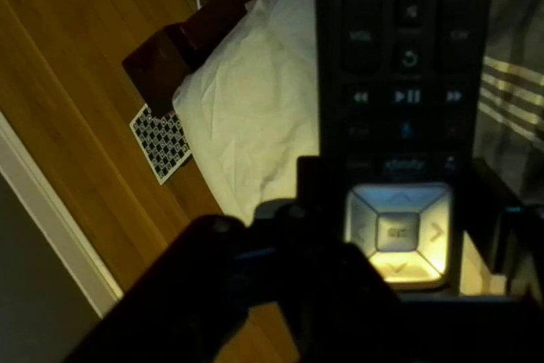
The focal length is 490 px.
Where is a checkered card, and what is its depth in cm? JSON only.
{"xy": [157, 132], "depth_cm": 131.7}
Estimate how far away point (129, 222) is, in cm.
150.4
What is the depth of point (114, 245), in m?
1.568
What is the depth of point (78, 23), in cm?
132.2
